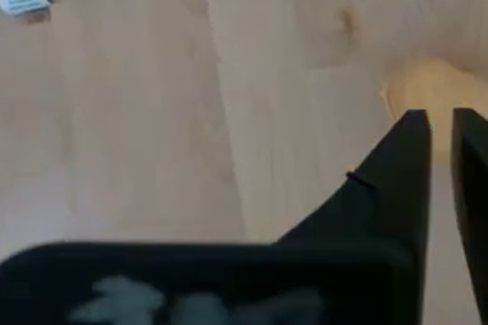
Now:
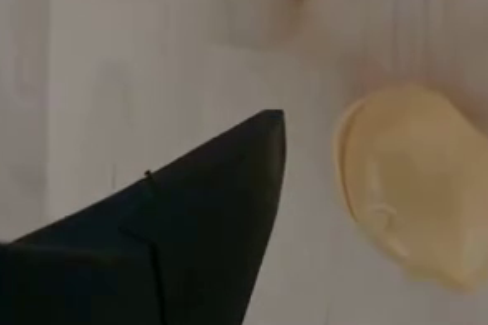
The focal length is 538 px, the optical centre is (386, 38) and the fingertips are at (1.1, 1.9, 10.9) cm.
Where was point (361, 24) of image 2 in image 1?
[387, 33]
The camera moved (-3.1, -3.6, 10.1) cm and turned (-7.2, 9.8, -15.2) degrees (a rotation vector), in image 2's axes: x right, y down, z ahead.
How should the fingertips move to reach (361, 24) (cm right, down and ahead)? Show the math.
Same point in image 1: (387, 33)
Lens distortion: small
Corrected for the turn = (387, 33) rotated by (7.2, -9.8, 15.2) degrees = (305, -47)
Parallax in y = -47 - 24 = -71 px
Pixels from centre = -47 - 38 = -85 px
Depth = (focal length * move down - pixels from centre * move ahead) / parallax = (538 * (-3.6) - (-85) * 10.1) / (-71) = (-1936.8 - (-858.5)) / (-71) = -1078.3 / (-71) = 15.2 cm
Right of the camera = (x - centre x) * depth / focal length = (361 - 386) * 15.2 / 538 = -0.7 cm
Down from the camera = (y - centre y) * depth / focal length = (24 - 38) * 15.2 / 538 = -0.4 cm
From the fingertips = (right, down, depth) - fingertips = (-0.7, -0.4, 15.2) - (1.1, 1.9, 10.9) = (-1.8, -2.3, 4.3) cm
Between the fingers? no
